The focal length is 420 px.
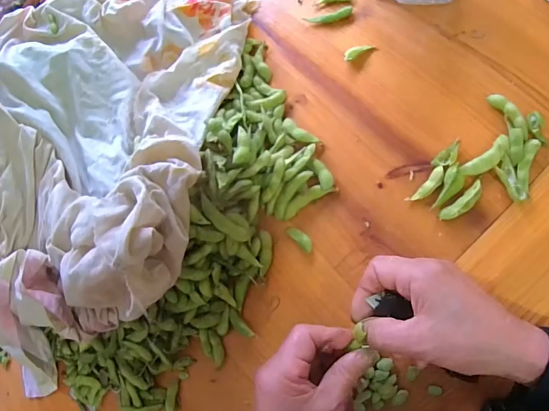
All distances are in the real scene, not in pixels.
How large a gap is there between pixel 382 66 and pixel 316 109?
0.261ft

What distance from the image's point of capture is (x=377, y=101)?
38.4cm

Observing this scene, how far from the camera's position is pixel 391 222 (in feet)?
1.147

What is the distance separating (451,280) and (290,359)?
11.9 centimetres

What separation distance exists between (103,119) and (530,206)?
413mm

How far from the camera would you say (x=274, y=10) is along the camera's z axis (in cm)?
47.2

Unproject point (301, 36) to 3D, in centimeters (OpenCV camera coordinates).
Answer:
(2.4, -18.8, 44.3)

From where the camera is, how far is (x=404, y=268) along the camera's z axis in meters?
0.269

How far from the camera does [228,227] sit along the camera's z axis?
1.200ft

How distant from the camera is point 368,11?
419 mm

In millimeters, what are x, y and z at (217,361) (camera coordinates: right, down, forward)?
(-58, 144, 375)

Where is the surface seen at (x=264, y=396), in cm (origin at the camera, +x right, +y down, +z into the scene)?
(-1.1, 12.8, 26.5)

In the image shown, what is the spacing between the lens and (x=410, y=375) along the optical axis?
30.9 cm

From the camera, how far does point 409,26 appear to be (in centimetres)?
39.7

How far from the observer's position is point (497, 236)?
0.310 metres
